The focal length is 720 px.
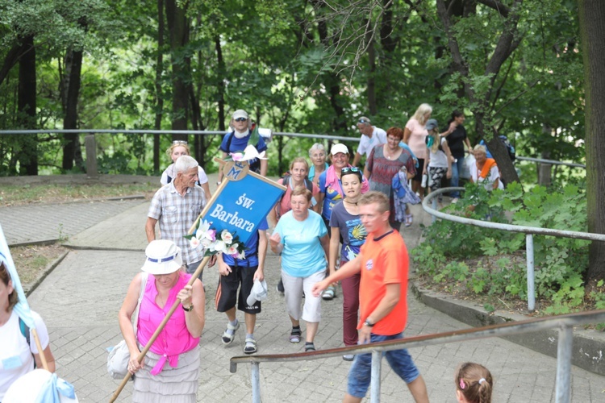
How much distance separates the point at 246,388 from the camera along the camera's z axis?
6.16m

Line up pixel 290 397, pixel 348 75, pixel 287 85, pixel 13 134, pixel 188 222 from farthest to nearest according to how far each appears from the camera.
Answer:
pixel 287 85
pixel 13 134
pixel 348 75
pixel 188 222
pixel 290 397

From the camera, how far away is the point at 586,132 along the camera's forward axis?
24.9 ft

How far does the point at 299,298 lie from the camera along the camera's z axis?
700 centimetres

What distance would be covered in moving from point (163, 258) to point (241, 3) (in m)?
14.2

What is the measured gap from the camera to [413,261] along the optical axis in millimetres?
9602

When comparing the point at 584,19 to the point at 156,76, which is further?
the point at 156,76

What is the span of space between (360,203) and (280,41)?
36.3 feet

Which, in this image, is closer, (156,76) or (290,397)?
(290,397)

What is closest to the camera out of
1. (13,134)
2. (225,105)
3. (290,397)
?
(290,397)

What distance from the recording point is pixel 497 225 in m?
7.04

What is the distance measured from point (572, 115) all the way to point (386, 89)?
15.6 feet

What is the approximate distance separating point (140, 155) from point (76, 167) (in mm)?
1574

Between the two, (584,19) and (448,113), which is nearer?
(584,19)

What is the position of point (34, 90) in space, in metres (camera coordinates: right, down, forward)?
(-6.74, -2.79, 18.22)

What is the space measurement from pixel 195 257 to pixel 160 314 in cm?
244

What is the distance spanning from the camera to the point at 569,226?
7.36 m

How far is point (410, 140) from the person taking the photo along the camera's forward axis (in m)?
12.2

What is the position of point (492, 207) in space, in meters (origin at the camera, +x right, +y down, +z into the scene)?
(2.33, 0.07, 8.88)

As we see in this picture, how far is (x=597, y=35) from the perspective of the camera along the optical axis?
7.37 m

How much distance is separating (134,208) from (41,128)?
22.4ft

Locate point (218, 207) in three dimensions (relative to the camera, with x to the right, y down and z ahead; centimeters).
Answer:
(-66, 5, 565)

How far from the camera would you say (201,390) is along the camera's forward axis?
609 centimetres
